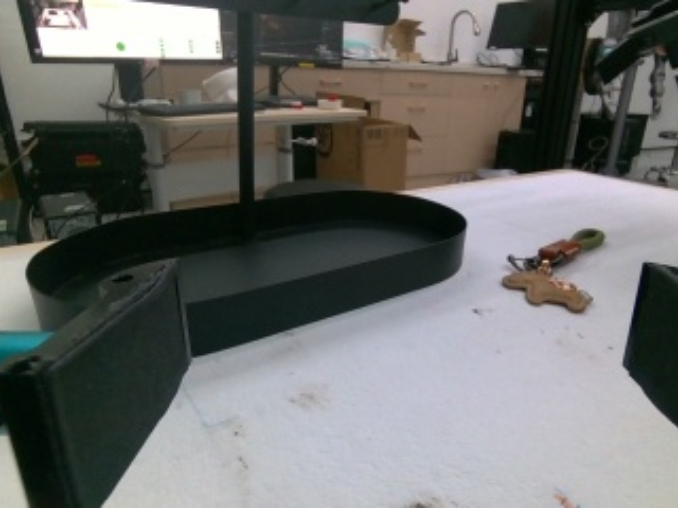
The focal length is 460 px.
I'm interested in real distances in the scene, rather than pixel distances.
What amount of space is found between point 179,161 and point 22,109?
1.321 m

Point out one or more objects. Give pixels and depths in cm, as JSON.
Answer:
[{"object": "keychain", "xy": [549, 278], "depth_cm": 30.9}, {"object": "tray", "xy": [261, 263], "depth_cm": 33.9}]

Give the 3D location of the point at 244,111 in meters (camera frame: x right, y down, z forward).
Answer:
(-0.069, -0.105, 0.338)

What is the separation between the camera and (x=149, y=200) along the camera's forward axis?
260.8 cm

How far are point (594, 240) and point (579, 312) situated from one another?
13.1 centimetres

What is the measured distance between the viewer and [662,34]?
1.216ft

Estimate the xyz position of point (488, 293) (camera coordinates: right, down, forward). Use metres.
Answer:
(0.099, 0.026, 0.300)

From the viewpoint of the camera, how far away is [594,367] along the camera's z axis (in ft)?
0.735

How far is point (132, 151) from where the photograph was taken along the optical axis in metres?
2.449

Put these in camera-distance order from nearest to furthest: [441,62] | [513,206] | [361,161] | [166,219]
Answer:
[166,219]
[513,206]
[361,161]
[441,62]

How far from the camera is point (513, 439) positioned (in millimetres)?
179

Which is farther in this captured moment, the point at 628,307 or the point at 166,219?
the point at 166,219

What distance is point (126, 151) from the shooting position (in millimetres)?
2443

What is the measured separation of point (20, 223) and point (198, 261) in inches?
52.51

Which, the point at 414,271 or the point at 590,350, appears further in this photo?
the point at 414,271

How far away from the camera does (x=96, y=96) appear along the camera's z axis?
2.651 meters

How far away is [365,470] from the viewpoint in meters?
0.165

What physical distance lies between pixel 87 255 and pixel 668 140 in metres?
4.759
